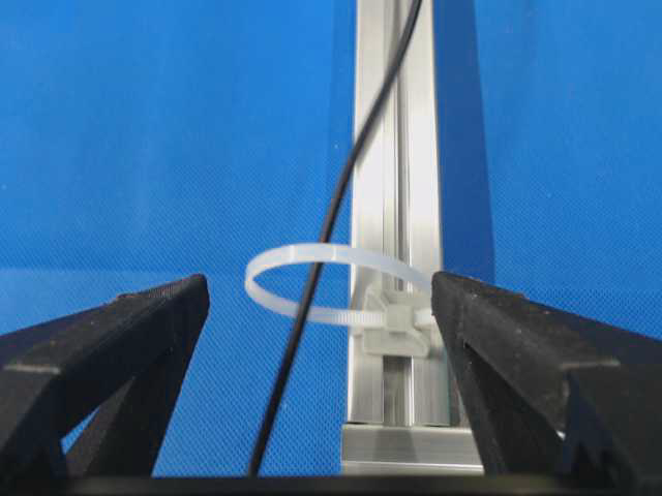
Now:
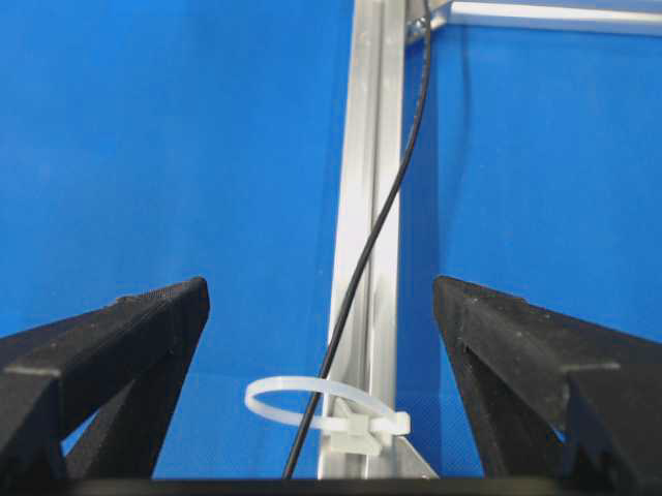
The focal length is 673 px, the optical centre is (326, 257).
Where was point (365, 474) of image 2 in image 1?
[411, 383]
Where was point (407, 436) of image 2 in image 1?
hidden
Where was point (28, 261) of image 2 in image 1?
out of view
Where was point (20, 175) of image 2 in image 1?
out of view
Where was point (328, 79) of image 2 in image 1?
out of view
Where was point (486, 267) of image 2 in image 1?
[545, 127]
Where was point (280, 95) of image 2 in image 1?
out of view
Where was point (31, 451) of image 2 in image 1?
on the gripper
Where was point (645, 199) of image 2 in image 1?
out of view
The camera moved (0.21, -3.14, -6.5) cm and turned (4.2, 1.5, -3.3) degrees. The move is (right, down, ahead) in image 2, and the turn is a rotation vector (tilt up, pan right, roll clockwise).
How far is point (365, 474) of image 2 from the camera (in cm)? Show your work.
Match in image 1: (411, 383)
Lens distortion: small
Without the rotation = (411, 383) rotated by (-4.2, -1.5, 3.3) degrees = (386, 439)
Shift in y = 439 − 474 = -35 px
Pixels from centre = 439 − 257 = 182 px
Depth = (focal length × move down − pixels from centre × move ahead) / shift = (673 × (-3.14) − 182 × (-6.5)) / (-35) = (-2113.22 − (-1183)) / (-35) = -930.22 / (-35) = 26.6 cm
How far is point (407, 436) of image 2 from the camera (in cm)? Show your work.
Match in image 1: hidden, so can't triangulate
Estimated depth ≈ 28.9 cm
